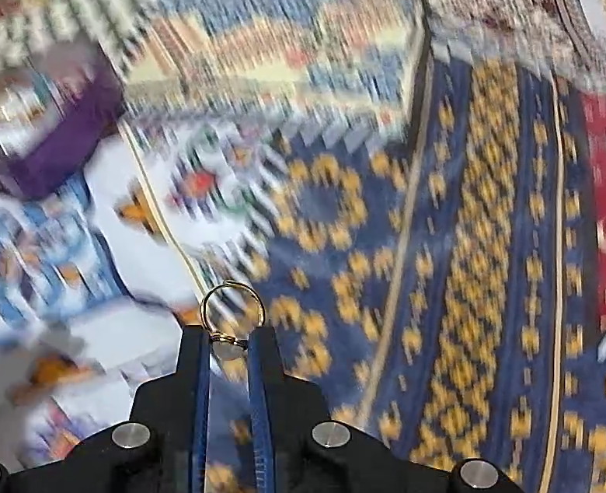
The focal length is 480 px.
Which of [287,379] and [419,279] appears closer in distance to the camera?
[287,379]

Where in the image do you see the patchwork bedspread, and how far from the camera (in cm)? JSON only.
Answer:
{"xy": [391, 61], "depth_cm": 23.5}

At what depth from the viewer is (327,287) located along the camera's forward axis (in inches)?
7.95

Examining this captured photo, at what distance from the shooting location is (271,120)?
22.4 centimetres

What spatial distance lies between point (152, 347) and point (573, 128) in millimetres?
223

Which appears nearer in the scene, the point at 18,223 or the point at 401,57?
the point at 18,223

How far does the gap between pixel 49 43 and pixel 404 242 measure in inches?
10.88

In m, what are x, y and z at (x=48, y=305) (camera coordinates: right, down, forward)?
(-0.110, 0.027, 0.187)

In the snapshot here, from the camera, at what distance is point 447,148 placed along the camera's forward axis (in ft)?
0.704

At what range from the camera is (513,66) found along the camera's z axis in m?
0.225

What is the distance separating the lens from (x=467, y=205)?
0.208 m

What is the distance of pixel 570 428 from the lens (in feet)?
0.416

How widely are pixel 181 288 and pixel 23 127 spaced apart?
0.128 meters

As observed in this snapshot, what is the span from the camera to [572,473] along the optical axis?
4.52 inches

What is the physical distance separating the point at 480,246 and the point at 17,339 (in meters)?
0.204

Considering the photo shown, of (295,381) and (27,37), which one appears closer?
(295,381)

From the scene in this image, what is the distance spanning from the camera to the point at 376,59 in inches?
9.35

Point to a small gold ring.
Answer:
[231, 308]

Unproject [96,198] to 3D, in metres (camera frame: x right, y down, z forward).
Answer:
(-0.101, -0.023, 0.220)
